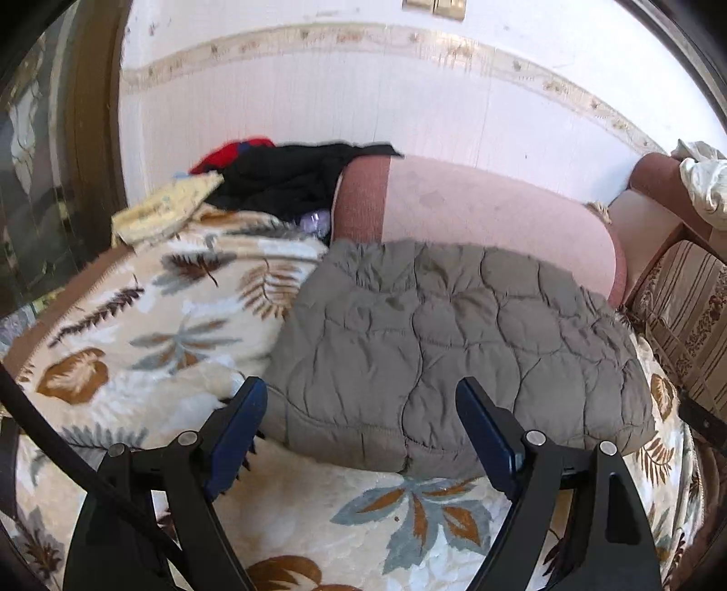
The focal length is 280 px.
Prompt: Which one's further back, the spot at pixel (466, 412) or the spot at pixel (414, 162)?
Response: The spot at pixel (414, 162).

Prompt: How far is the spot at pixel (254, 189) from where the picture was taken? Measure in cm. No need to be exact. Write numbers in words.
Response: Fifty-eight centimetres.

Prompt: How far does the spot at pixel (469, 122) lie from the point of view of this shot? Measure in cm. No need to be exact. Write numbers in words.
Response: Sixty centimetres.

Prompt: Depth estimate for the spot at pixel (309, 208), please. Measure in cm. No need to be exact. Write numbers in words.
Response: Fifty-eight centimetres.

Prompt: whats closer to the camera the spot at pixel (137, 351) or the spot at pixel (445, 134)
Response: The spot at pixel (137, 351).

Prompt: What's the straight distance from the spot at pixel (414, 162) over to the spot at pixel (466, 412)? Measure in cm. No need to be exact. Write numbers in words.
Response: Sixty centimetres.

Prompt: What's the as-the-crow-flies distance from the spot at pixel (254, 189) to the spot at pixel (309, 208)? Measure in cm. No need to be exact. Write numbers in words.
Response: Fifteen centimetres.

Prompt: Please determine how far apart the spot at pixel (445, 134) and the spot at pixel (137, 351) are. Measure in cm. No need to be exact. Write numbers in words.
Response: Eighty-three centimetres.

